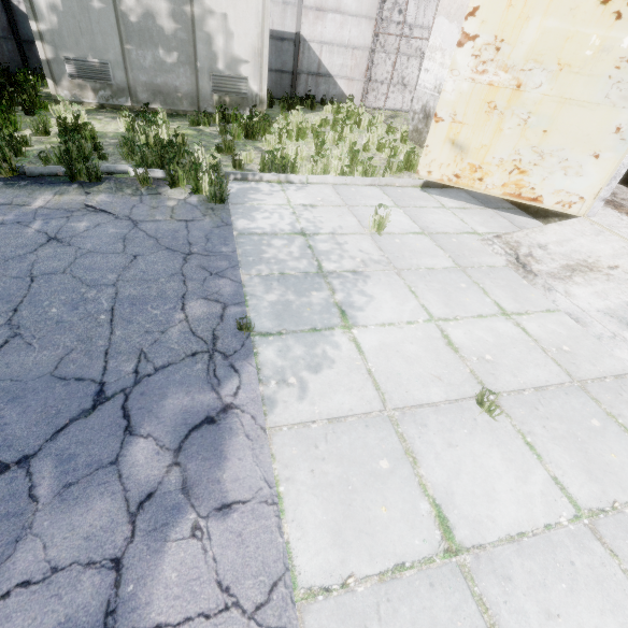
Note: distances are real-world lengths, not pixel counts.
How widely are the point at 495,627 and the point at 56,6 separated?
483 inches

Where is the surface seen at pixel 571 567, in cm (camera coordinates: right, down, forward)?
(155, 153, 213)

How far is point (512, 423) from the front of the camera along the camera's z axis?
289 centimetres

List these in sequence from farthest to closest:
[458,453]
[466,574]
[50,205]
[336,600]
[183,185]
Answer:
[183,185] → [50,205] → [458,453] → [466,574] → [336,600]

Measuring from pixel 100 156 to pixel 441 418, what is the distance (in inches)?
271

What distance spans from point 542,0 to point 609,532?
6.09 m

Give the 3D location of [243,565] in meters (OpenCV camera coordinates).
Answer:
(-0.39, 1.38, 1.91)

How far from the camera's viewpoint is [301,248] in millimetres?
4620

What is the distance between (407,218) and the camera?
586 cm

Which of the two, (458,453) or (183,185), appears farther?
(183,185)

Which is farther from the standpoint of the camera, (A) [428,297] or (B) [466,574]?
(A) [428,297]

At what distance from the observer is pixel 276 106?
11935 mm

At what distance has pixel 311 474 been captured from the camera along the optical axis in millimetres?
2335

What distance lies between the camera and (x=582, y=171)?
5.43 meters

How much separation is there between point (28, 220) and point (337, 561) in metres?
5.08

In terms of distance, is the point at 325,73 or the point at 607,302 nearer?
the point at 607,302

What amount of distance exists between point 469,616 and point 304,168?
23.6 feet

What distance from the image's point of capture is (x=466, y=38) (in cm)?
499

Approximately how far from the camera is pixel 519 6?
4.63m

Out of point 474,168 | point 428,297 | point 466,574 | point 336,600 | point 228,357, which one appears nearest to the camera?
point 336,600

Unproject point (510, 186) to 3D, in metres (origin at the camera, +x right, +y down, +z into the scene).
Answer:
(3.33, -2.17, 5.88)

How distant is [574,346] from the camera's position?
378 centimetres

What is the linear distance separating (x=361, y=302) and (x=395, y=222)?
242 cm
